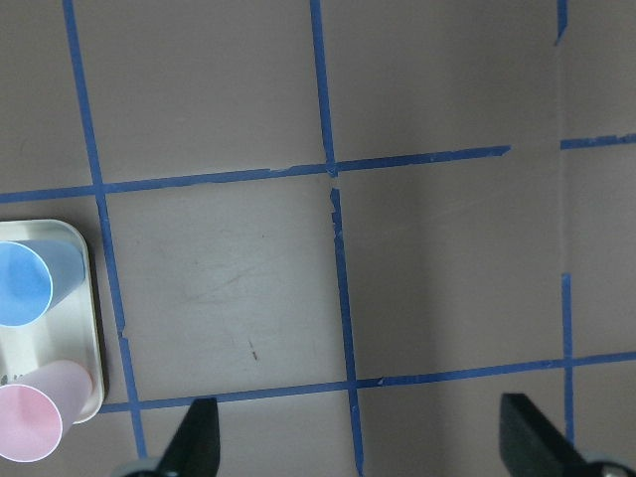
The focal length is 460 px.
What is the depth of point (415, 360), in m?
0.51
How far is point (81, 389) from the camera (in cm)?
47.1
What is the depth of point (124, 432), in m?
0.51
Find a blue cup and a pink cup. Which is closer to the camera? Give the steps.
Blue cup: at (25, 283), depth ≈ 46.2 cm
Pink cup: at (56, 406), depth ≈ 41.6 cm
Compare the depths: 41.6 < 46.2
Closer: pink cup
